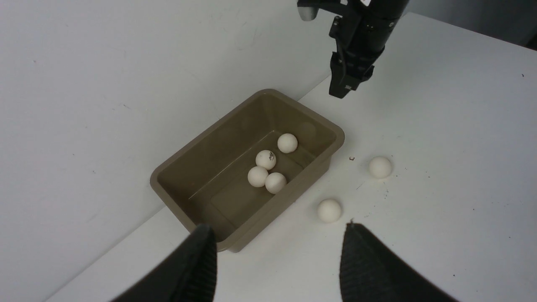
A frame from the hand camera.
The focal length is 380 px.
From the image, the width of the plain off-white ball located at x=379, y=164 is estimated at 4 cm.
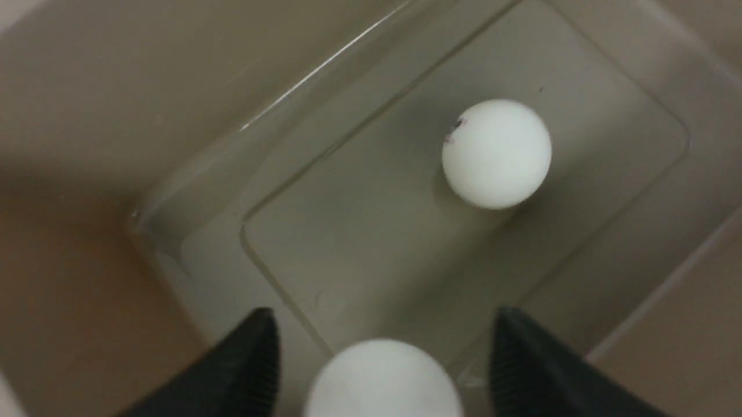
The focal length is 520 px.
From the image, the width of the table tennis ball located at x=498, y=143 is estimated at 4 cm.
